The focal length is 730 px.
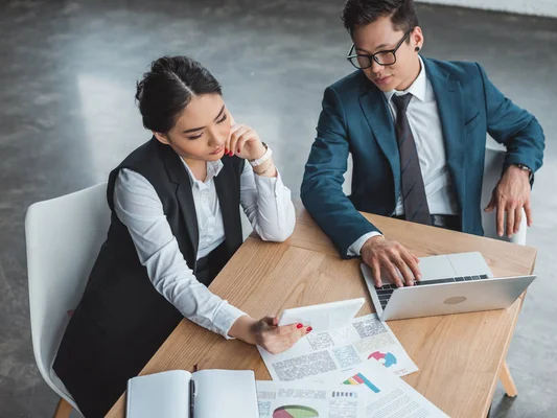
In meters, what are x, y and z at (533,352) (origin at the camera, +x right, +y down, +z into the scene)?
(1.01, 0.57, 2.87)

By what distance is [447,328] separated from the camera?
5.53 feet

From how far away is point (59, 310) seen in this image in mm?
2063

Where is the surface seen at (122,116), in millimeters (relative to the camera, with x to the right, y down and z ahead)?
(-955, -567, 4467)

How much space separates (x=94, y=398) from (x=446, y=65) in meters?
1.44

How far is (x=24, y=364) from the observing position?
2864 millimetres

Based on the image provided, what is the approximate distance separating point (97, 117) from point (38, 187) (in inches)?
30.2

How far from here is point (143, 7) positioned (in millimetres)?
5793

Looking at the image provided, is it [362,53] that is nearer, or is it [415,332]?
[415,332]

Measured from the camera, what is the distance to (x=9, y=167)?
4.01 meters

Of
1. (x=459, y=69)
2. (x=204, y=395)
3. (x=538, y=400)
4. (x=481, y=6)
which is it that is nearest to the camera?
(x=204, y=395)

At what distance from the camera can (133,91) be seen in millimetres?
4713

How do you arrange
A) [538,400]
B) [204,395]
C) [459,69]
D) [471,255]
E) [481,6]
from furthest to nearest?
1. [481,6]
2. [538,400]
3. [459,69]
4. [471,255]
5. [204,395]

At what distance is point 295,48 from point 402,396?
3.94 meters

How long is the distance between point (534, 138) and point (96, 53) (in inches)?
144

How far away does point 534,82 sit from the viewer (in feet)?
15.1

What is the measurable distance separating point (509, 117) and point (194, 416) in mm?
1435

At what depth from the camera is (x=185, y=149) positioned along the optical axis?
1864 millimetres

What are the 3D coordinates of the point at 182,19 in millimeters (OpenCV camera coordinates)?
(-739, -1459, 5593)

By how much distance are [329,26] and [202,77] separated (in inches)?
150

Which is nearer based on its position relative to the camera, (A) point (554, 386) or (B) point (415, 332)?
(B) point (415, 332)

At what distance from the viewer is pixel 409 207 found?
2.32 metres
